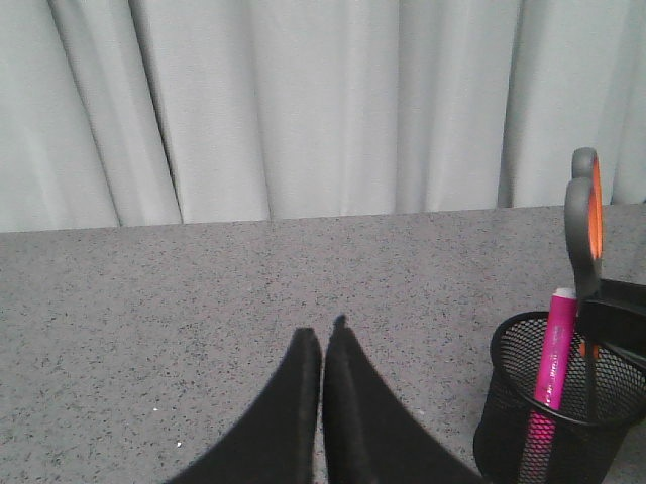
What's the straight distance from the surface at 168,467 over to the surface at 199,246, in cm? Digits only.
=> 26.3
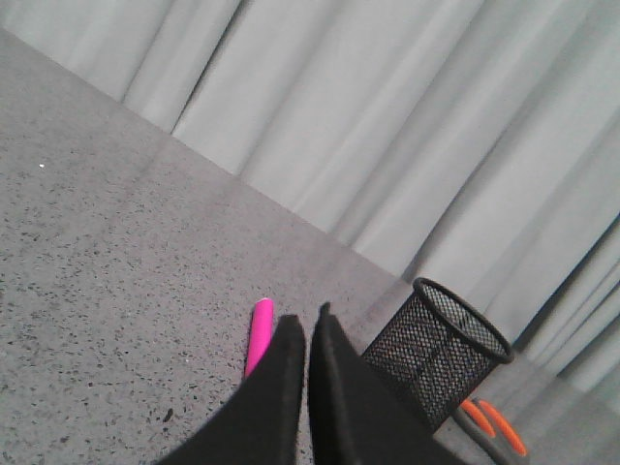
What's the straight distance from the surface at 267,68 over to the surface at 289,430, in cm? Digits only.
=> 59.0
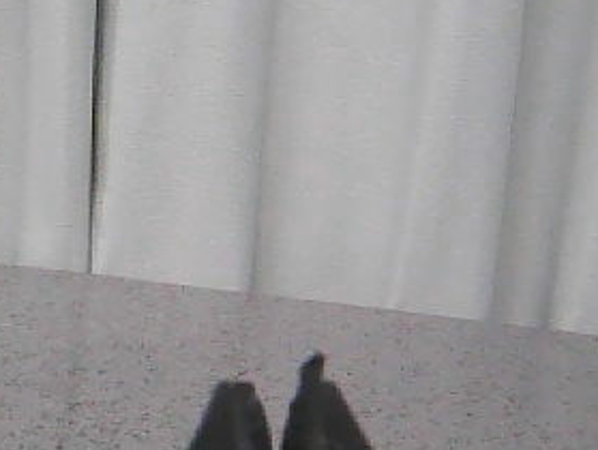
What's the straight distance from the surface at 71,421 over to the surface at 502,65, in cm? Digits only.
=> 33.4
